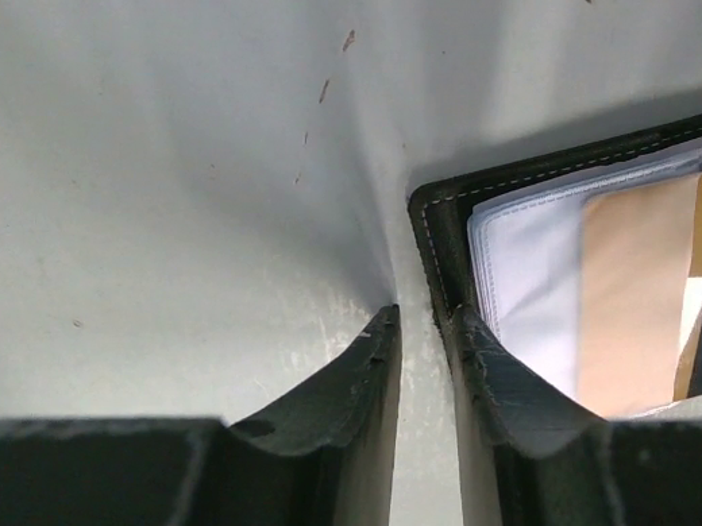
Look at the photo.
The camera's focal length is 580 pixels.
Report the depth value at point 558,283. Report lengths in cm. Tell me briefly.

From the viewpoint of this photo, point 558,283 is 13.9 cm away.

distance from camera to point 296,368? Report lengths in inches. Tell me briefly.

Point 296,368 sits 6.3 in from the camera.

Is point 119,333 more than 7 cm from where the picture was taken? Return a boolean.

True

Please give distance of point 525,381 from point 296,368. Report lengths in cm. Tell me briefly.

Taking depth into account, point 525,381 and point 296,368 are 8.0 cm apart.

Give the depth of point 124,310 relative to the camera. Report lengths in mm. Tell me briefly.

From the lens, point 124,310 is about 142 mm away.

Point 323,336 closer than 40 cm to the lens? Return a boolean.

True

